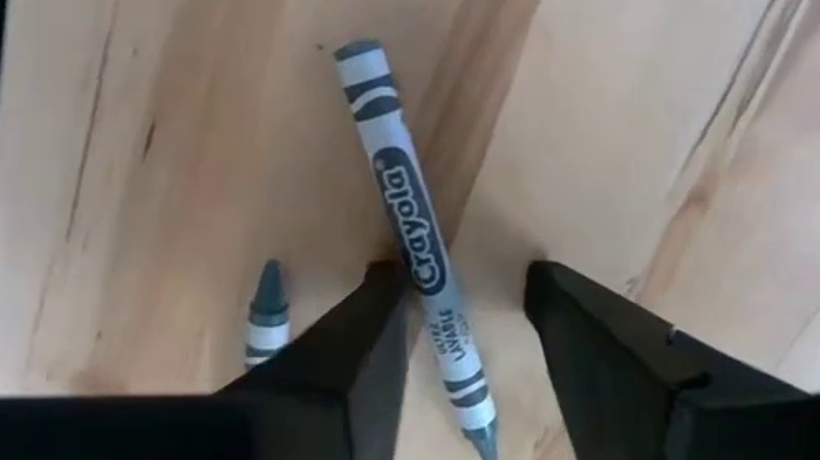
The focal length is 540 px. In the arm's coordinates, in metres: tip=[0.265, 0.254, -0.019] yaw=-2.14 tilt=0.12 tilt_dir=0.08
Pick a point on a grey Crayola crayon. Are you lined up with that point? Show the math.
Grey Crayola crayon: at (414, 258)
Going straight down, the gripper lands at: (484, 282)
Gap right in the image ≈ -0.013 m
Gap up in the image ≈ 0.012 m
Image right, in the arm's axes = (cos(yaw), sin(yaw)) = (cos(-2.14), sin(-2.14)) = (-0.539, -0.842)
Image up, in the arm's axes = (-sin(yaw), cos(yaw)) = (0.842, -0.539)
Move = gap right * image right + gap up * image up = -0.013 * (-0.539, -0.842) + 0.012 * (0.842, -0.539) = (0.017, 0.004) m
New position = tip + move = (0.265, 0.254) + (0.017, 0.004) = (0.282, 0.258) m
Distance to move = sqrt(0.017^2 + 0.004^2) = 0.017 m
Lined up (within 0.02 m)? 0.017 < 0.02, so yes
